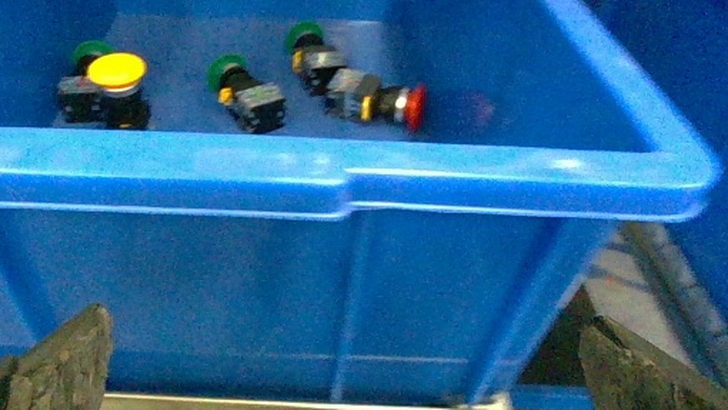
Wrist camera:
<question>Viewed in portrait after an anticlockwise quarter-turn, does the yellow button at pixel 117,69 lie toward the bottom or top?</question>
<answer>bottom</answer>
<question>If this photo were mirrored left to right, would the yellow button at pixel 117,69 end up on the left half?</question>
<answer>no</answer>
